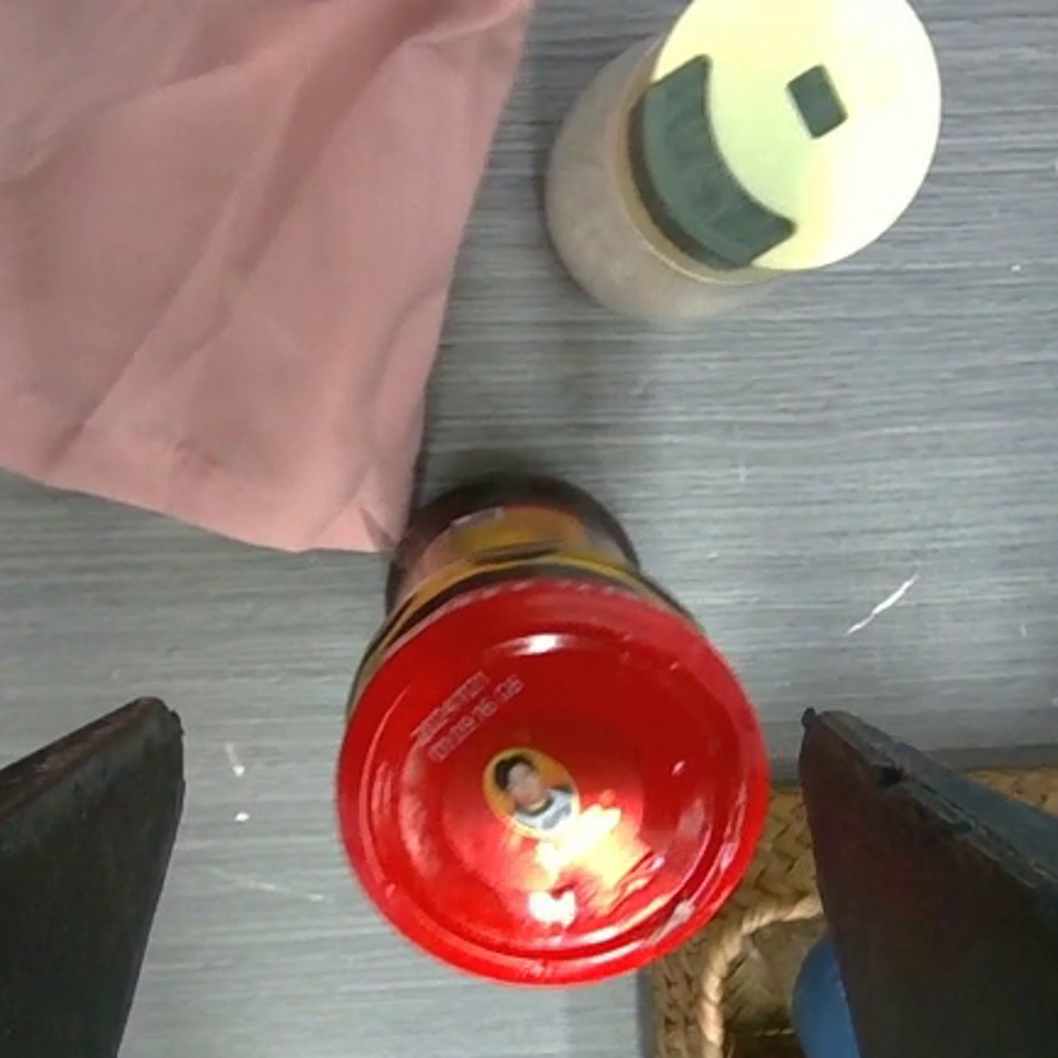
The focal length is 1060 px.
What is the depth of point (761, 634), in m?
0.296
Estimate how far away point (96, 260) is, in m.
0.258
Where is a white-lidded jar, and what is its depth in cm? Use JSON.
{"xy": [746, 140], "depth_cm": 16.3}
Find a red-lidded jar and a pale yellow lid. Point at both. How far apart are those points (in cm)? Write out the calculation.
Red-lidded jar: pixel (553, 751), depth: about 15.6 cm
Pale yellow lid: pixel (846, 47), depth: about 16.0 cm
Offset in the image plane: about 11.6 cm
Depth offset = 16.0 - 15.6 = 0.4 cm
Straight-line distance = sqrt(offset in the image plane^2 + depth offset^2) = sqrt(11.6^2 + 0.4^2) = 11.6 cm
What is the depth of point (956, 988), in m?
0.097
